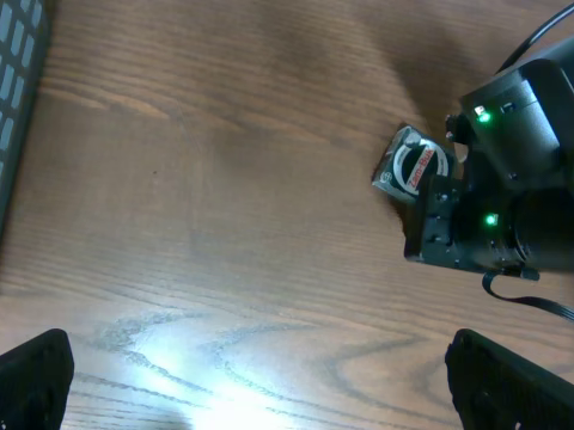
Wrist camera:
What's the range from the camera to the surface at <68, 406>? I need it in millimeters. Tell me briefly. Roughly 338 mm from the viewpoint.
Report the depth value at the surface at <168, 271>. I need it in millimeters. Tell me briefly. 362 mm or so.
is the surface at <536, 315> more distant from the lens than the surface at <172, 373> Yes.
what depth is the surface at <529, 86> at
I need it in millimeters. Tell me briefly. Somewhere near 190 mm.
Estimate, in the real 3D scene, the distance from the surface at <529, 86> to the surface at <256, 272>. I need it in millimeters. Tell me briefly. Approximately 262 mm.
